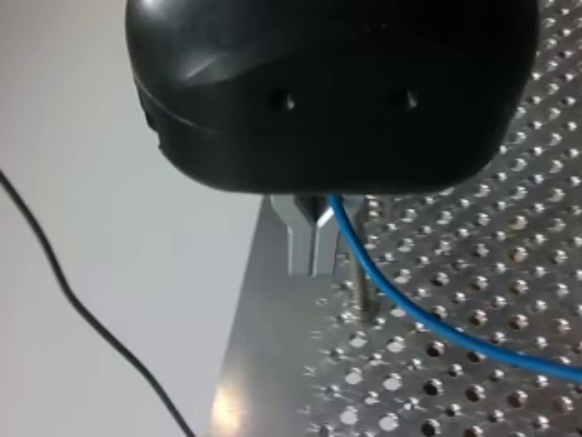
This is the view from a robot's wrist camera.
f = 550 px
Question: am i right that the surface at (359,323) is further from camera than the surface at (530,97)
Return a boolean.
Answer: false

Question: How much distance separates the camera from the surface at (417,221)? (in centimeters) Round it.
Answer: about 33 cm

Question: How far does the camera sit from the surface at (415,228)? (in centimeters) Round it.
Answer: about 33 cm

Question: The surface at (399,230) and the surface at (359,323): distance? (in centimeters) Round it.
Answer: about 6 cm

